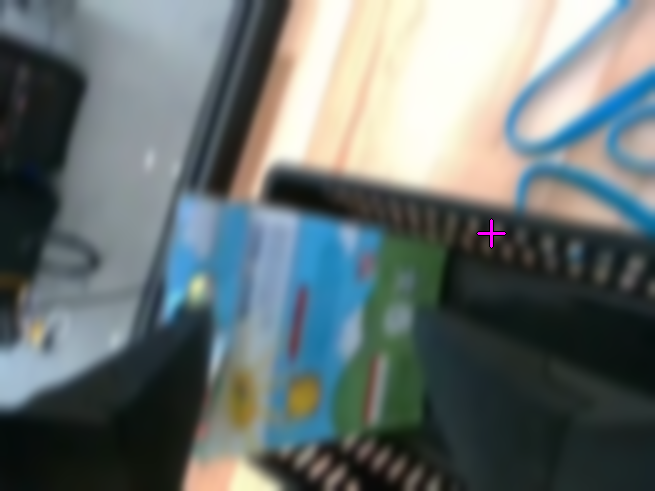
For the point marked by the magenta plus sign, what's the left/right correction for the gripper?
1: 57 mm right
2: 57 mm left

1

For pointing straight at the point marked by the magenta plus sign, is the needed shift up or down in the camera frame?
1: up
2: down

1

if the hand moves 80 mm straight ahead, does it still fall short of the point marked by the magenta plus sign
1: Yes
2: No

2

